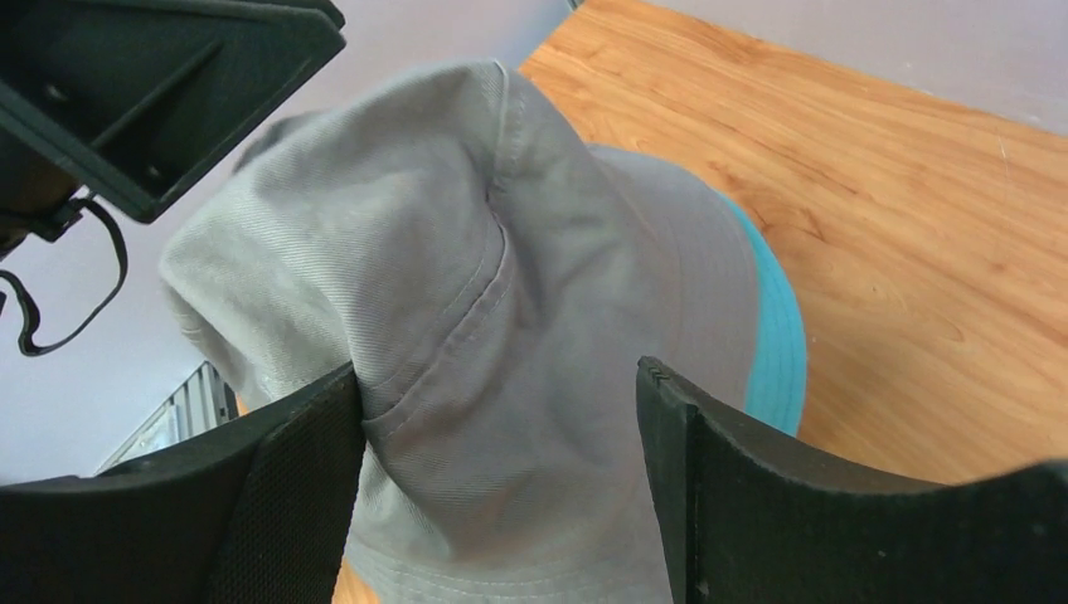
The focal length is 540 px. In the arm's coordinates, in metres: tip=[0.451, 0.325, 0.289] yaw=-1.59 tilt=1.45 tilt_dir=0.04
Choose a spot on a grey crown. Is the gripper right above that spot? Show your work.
Grey crown: pixel (504, 252)
Spot straight below the gripper: (507, 369)
Offset right in the image ~ 0.007 m
Offset up in the image ~ 0.026 m
Image right, in the arm's axes = (cos(yaw), sin(yaw)) = (cos(-1.59), sin(-1.59)) = (-0.019, -1.000)
Image up, in the arm's axes = (-sin(yaw), cos(yaw)) = (1.000, -0.019)
Move = offset right * image right + offset up * image up = 0.007 * (-0.019, -1.000) + 0.026 * (1.000, -0.019) = (0.026, -0.007) m
New position = tip + move = (0.451, 0.325) + (0.026, -0.007) = (0.477, 0.318) m
Distance to move = sqrt(0.026**2 + (-0.007)**2) = 0.027 m
Lined up (within 0.02 m)? 0.027 >= 0.02, so no
